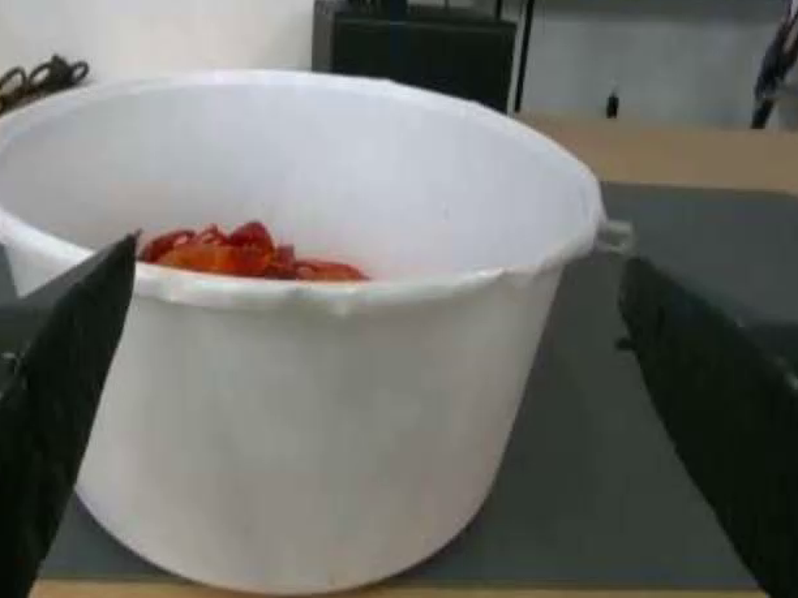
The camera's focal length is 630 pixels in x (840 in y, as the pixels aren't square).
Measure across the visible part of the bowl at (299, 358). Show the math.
Real size ~ 21.9 cm
Edge pixels: (273, 71), (321, 593)
Apparent size = sqrt((321 - 273)**2 + (593 - 71)**2) = 524 px
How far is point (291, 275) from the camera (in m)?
0.313
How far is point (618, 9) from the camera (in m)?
2.814
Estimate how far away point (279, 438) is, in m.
0.180
